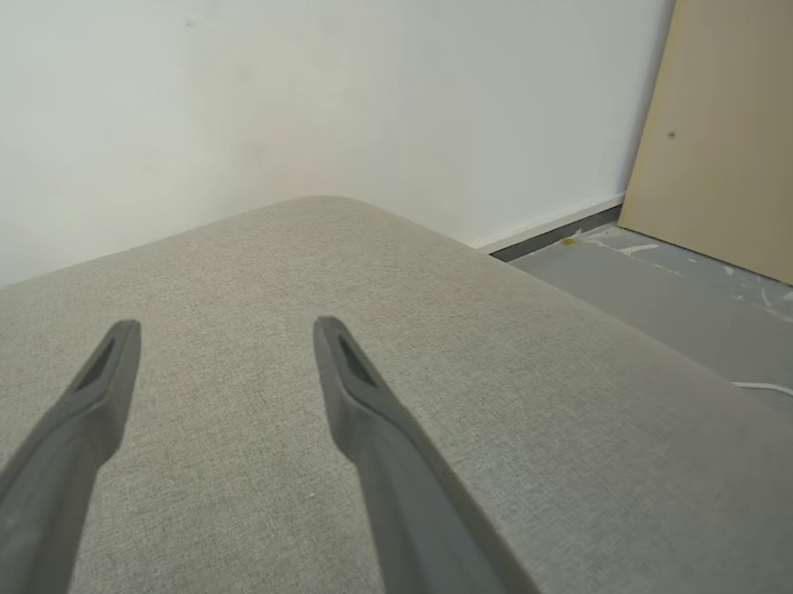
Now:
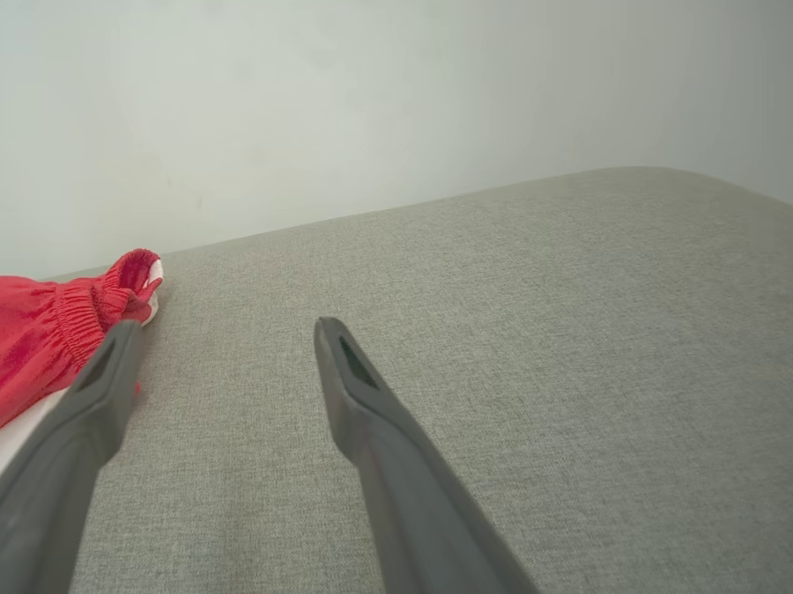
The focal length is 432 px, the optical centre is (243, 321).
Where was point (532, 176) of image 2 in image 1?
[252, 209]
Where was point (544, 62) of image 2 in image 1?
[237, 118]
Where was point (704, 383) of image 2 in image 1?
[276, 362]
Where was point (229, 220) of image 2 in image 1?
out of view
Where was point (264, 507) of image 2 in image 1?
out of view
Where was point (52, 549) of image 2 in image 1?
on the gripper
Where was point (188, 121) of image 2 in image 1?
out of view
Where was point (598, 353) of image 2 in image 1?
[217, 352]
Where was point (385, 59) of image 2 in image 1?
[105, 117]
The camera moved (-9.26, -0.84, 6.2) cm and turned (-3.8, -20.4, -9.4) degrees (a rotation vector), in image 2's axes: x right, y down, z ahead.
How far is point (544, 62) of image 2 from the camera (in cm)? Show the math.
In image 1: (237, 118)
Lens distortion: too large to triangulate
Estimated depth: about 46.9 cm
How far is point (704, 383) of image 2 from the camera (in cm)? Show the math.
In image 1: (276, 362)
Lens distortion: too large to triangulate
Estimated depth: about 17.9 cm
